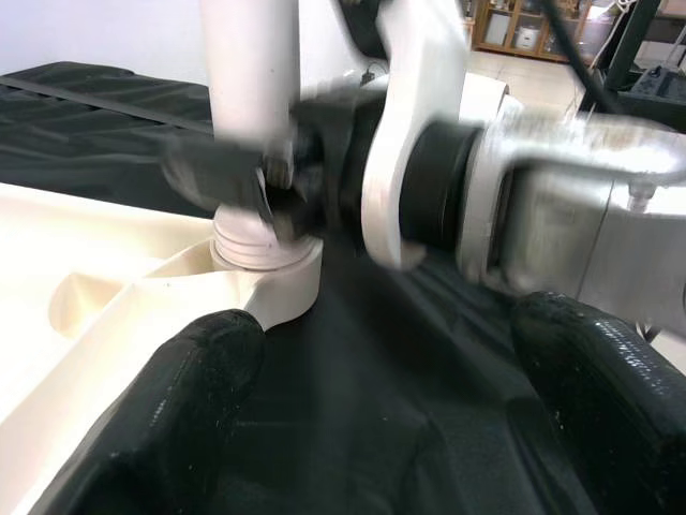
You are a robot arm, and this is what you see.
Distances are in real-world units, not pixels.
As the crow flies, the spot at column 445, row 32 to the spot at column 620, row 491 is 4.7 inches.
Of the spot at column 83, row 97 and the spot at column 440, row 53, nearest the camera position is the spot at column 440, row 53.
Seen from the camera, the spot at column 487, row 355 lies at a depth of 8.2 inches.
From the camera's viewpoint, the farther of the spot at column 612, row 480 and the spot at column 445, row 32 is the spot at column 445, row 32.
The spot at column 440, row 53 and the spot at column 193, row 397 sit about 4.4 inches from each other.
